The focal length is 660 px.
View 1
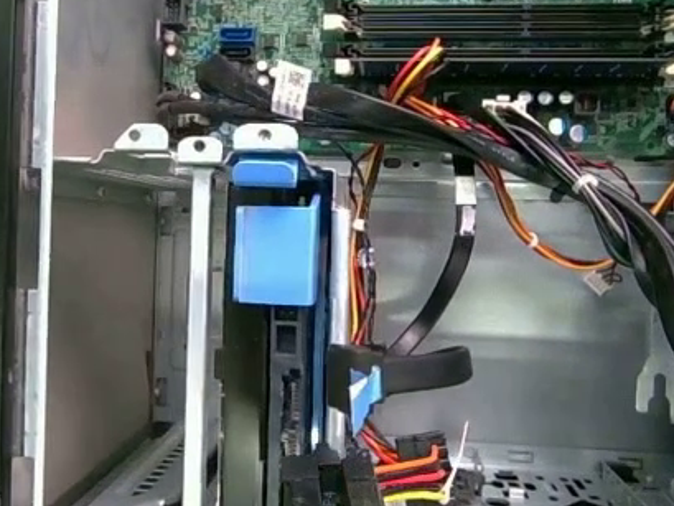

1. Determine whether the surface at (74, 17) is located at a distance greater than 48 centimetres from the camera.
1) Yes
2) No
2
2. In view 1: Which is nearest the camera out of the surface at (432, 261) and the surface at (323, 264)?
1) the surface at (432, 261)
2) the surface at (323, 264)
2
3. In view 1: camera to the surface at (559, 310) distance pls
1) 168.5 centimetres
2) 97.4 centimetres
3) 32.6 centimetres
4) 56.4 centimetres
3
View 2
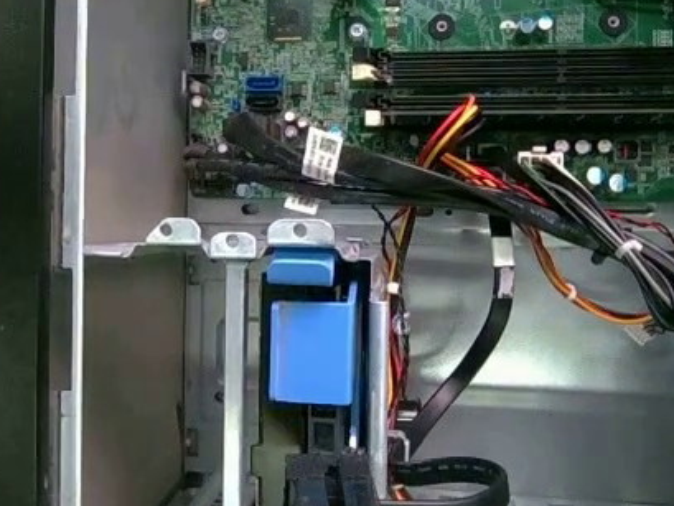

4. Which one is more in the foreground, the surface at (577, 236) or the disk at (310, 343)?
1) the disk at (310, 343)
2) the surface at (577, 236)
1
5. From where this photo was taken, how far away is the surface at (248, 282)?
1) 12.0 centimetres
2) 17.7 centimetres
2
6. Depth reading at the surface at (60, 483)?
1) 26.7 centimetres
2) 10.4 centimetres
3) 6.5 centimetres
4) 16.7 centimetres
4
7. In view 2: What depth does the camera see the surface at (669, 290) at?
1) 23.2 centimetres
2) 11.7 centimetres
1
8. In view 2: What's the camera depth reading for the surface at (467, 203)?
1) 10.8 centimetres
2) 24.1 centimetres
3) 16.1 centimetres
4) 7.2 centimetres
2
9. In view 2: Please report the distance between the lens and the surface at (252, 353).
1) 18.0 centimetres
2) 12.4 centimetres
1
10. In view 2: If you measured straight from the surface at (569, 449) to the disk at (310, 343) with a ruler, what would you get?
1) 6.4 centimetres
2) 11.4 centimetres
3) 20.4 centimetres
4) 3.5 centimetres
3
